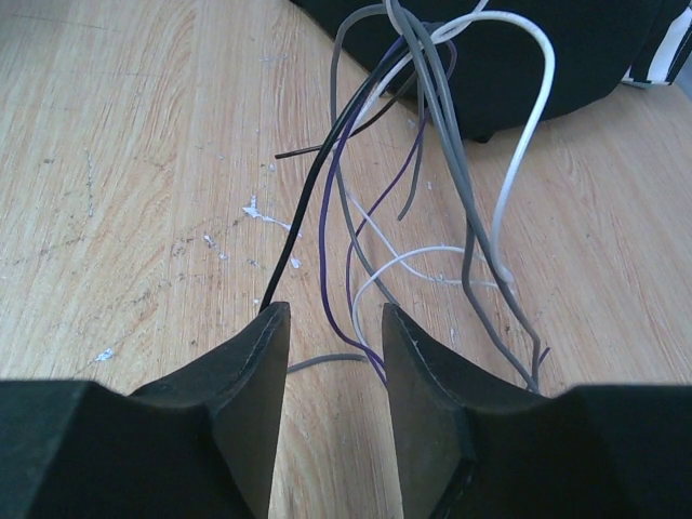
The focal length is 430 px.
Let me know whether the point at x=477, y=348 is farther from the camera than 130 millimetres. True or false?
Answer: true
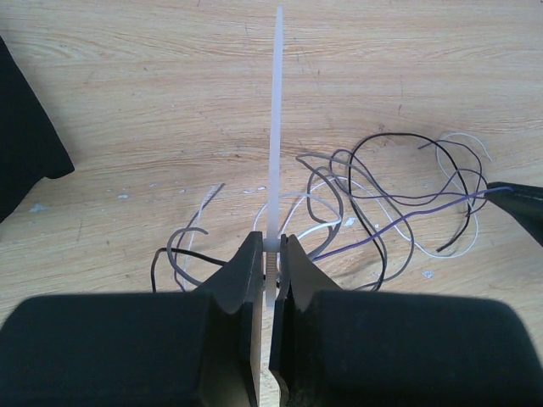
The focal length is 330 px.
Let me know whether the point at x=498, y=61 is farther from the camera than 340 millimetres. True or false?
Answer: true
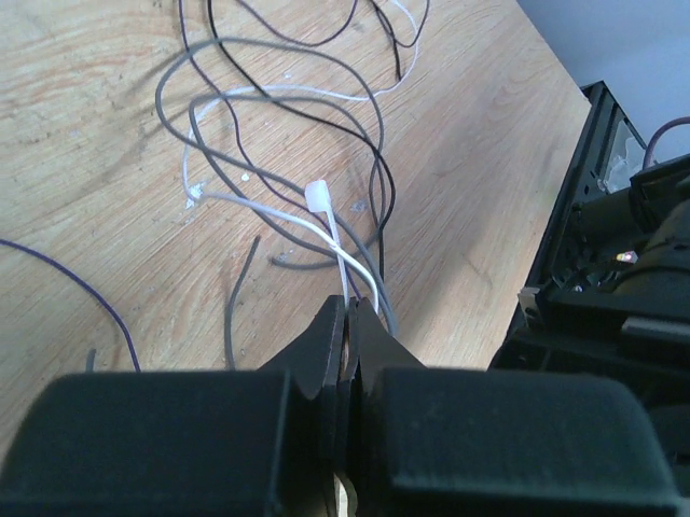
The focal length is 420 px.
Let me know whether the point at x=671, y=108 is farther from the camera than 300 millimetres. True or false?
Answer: true
